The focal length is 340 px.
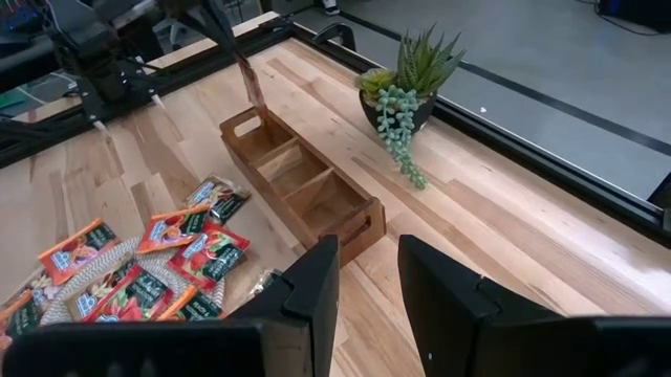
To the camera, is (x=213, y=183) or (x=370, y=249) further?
(x=213, y=183)

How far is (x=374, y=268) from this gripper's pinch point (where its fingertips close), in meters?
0.245

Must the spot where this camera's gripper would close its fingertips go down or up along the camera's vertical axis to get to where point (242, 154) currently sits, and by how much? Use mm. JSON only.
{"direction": "up", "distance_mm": 62}

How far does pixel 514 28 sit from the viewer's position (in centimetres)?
234.4

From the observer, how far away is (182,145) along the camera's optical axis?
21.08 inches

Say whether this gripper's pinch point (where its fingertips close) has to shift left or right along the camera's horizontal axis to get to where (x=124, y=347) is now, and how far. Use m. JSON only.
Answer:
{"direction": "left", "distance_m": 0.033}

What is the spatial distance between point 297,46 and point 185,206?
431 millimetres

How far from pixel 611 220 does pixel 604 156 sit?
57.15 inches

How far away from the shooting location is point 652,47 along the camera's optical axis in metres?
1.946

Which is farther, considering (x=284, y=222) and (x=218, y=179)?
(x=218, y=179)

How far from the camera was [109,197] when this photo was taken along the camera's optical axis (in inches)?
18.85

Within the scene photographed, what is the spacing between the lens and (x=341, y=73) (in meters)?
0.607

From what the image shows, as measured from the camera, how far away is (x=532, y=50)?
212.4 centimetres

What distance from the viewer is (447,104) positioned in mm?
477

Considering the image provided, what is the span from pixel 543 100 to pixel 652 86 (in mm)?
529

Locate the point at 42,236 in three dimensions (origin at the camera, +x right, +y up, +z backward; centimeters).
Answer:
(-39.8, -6.3, -44.6)

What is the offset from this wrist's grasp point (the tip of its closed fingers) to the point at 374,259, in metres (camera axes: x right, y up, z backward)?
(0.024, -0.054, -0.242)

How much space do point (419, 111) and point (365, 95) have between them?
0.073 m

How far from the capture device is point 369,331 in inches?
11.96

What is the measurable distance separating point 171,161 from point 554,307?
0.514 meters

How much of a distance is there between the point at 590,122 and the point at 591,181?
1.618 meters

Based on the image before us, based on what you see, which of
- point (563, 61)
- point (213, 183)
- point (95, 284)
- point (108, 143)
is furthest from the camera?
point (563, 61)

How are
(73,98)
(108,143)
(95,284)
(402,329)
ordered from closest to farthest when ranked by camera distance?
(402,329)
(95,284)
(108,143)
(73,98)

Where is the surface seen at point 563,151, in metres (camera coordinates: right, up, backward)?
(1.008, 0.172, -1.531)

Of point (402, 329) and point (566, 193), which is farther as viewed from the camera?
point (566, 193)

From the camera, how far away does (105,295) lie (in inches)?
13.80

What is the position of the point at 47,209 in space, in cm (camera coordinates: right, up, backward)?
(-42.0, -3.0, -47.9)
